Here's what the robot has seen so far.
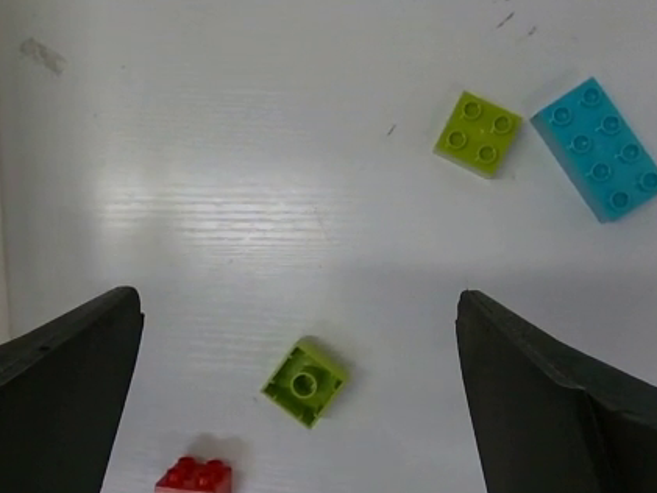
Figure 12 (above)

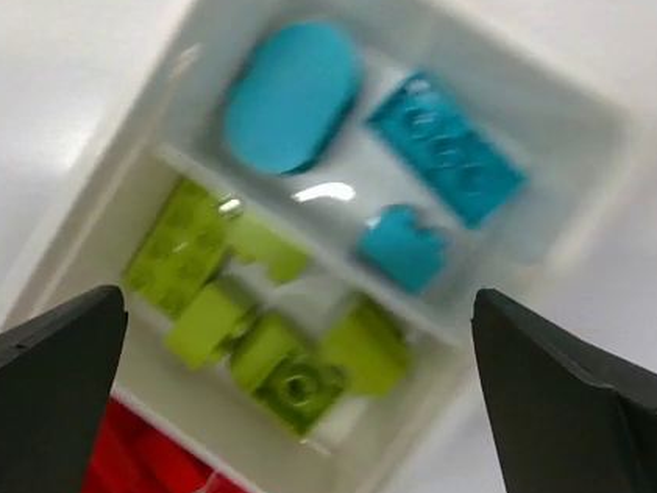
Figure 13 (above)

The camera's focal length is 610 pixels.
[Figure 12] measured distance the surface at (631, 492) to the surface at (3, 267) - 357 mm.
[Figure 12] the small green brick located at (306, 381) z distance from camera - 315 mm.
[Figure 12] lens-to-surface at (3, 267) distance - 348 mm.
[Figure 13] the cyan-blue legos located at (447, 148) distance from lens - 246 mm.
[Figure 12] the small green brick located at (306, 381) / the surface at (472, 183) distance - 132 mm.
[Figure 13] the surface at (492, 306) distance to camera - 135 mm.
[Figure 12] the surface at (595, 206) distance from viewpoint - 299 mm.
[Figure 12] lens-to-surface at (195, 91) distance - 333 mm.
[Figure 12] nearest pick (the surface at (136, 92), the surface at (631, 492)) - The surface at (631, 492).
